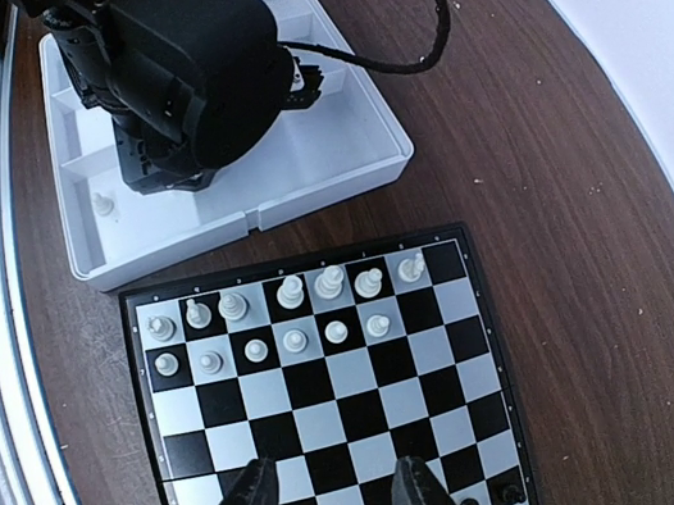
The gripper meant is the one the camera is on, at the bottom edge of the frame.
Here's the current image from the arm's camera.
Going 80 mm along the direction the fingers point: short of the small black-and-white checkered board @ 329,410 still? Yes.
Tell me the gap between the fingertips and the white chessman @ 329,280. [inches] Around 8.0 in.
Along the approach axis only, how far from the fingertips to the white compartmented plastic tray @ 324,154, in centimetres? Around 30.7 cm.
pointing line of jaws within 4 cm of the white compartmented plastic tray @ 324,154 Yes.
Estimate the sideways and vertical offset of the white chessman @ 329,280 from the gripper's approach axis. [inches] Left: 0.1 in; down: 2.0 in.
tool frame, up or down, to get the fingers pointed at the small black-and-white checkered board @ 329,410 Down.
